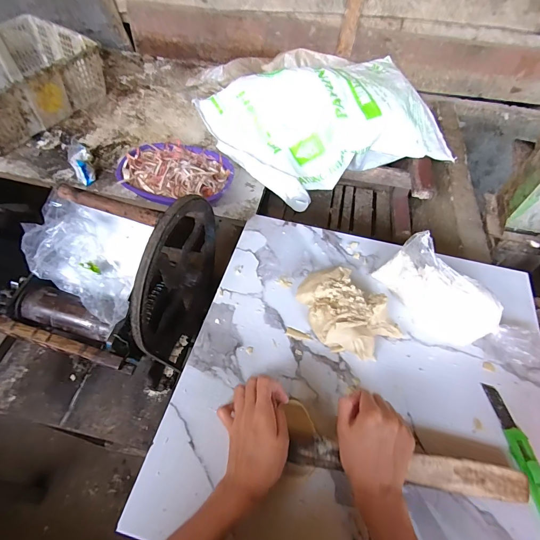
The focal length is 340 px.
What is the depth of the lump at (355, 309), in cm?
49.9
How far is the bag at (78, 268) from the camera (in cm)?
51.3
